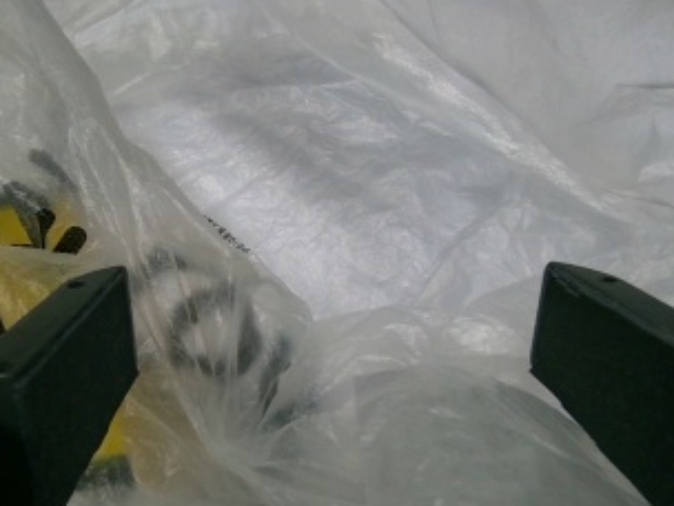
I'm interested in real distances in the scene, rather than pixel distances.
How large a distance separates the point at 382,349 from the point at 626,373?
0.079 metres

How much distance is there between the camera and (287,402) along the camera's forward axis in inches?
5.21

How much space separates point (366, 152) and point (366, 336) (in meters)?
0.090

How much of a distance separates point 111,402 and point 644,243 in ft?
0.609

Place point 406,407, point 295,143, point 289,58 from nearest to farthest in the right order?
1. point 406,407
2. point 295,143
3. point 289,58

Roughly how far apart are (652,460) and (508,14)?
262 millimetres

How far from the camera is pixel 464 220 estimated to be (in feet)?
0.616

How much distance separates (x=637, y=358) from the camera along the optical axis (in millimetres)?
74

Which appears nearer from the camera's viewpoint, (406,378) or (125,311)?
(125,311)

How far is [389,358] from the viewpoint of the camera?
0.146 metres

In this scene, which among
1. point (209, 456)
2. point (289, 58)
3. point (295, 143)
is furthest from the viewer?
point (289, 58)

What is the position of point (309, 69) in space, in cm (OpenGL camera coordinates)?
(-1.4, 9.2, -24.1)

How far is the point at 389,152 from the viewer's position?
209 mm

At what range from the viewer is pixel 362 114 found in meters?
0.223

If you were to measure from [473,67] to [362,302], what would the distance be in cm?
15.1

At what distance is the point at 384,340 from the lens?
0.150 metres

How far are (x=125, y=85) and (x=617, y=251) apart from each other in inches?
8.73

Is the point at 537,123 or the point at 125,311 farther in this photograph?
the point at 537,123

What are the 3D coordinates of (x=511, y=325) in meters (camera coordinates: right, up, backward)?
(0.053, -0.022, -0.154)

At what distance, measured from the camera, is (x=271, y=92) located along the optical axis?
231 mm

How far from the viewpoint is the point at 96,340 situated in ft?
0.243

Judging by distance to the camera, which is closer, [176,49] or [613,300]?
[613,300]

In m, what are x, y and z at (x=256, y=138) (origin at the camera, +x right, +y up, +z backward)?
(-0.036, 0.050, -0.210)
